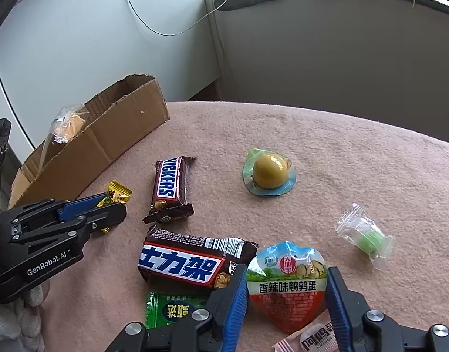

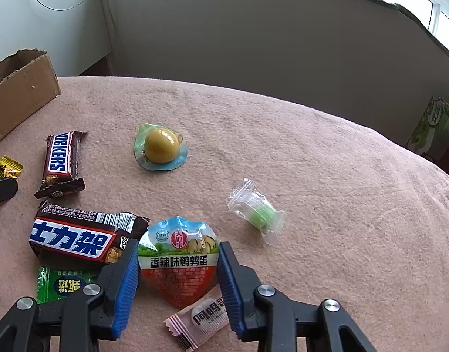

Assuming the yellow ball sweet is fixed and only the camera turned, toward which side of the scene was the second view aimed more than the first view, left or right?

right

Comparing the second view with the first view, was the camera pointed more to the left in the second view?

no

